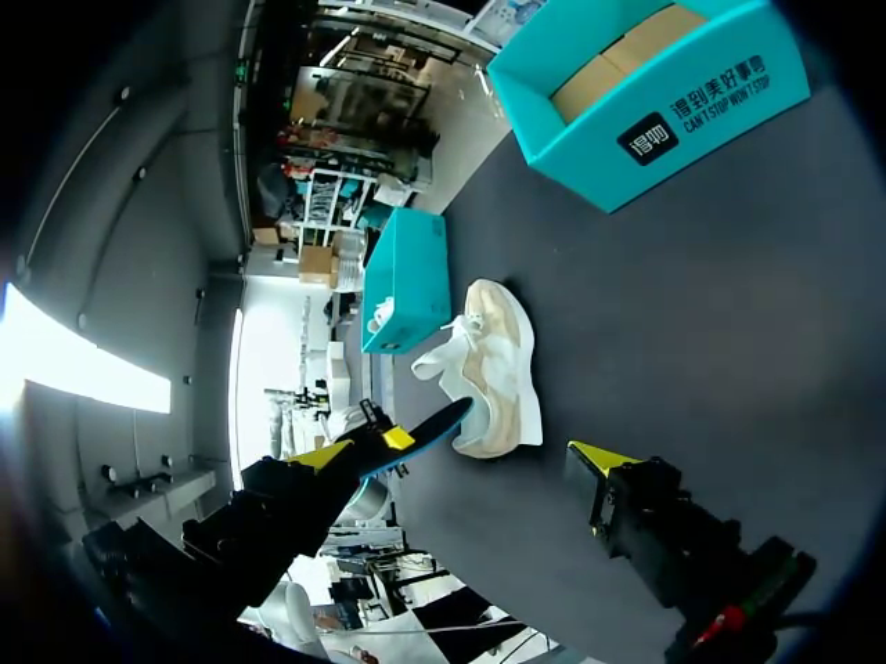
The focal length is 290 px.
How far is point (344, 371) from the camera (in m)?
2.147
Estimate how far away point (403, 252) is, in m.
0.642
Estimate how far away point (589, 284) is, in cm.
34.3
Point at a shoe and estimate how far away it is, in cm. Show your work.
Position in the image: (485, 365)
Edges: (415, 374), (529, 365)
Apparent span = √((529 - 415)² + (374 - 365)²) = 114 px
True span ≈ 16.5 cm
Distance = focal length × true span / apparent span = 290 × 16.5 / 114 = 42.0 cm
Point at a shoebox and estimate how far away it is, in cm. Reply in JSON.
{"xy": [595, 111], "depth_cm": 16.8}
